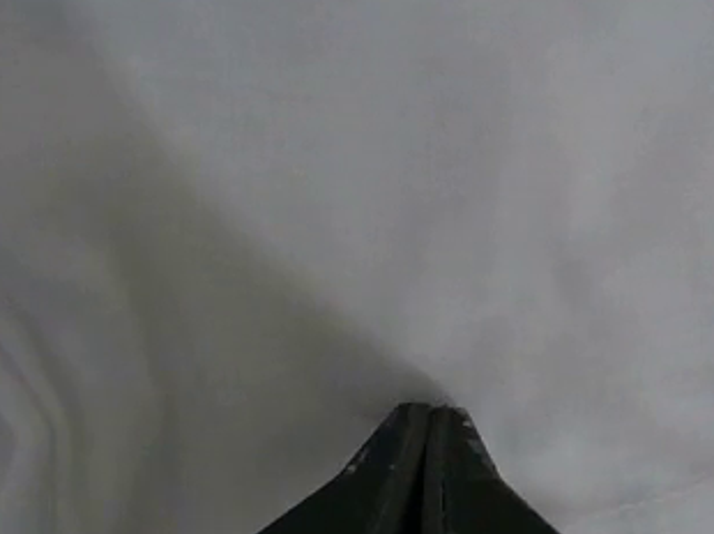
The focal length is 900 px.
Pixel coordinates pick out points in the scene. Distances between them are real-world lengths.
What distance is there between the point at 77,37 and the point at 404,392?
76mm

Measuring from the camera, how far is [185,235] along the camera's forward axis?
14.3cm

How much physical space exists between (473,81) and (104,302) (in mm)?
71

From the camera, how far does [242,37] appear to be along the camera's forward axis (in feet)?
0.472

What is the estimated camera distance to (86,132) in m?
0.138

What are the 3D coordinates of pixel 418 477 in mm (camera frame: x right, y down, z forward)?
(8, 26, 108)

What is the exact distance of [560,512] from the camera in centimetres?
17.2

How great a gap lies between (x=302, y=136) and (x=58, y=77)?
0.037 metres

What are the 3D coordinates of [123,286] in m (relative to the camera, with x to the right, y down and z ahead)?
(-0.035, 0.003, 0.142)

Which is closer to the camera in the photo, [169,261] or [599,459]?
[169,261]

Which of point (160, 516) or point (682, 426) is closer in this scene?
point (160, 516)

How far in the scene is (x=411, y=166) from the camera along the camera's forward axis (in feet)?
0.504

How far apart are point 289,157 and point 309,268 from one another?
18 mm

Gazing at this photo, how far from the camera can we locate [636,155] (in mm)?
169

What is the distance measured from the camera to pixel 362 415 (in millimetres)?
156

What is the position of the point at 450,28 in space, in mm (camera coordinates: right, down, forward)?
(16, -40, 154)

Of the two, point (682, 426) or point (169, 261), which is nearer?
point (169, 261)

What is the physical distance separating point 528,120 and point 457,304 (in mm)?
35

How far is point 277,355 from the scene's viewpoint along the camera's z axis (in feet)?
0.491

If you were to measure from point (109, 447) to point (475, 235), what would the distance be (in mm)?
70

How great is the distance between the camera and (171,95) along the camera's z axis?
141mm
